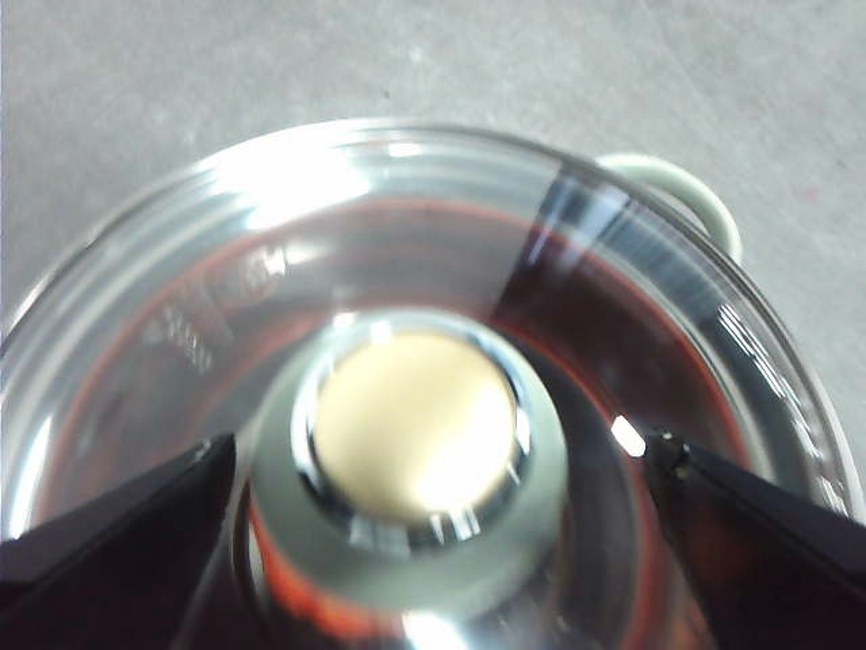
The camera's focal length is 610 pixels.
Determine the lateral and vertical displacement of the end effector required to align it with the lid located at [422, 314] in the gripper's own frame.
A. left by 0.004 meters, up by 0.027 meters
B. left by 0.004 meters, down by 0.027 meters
A
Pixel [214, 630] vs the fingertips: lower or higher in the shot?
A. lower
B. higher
A
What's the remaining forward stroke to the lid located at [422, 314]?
0.013 meters.
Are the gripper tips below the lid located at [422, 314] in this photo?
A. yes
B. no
A
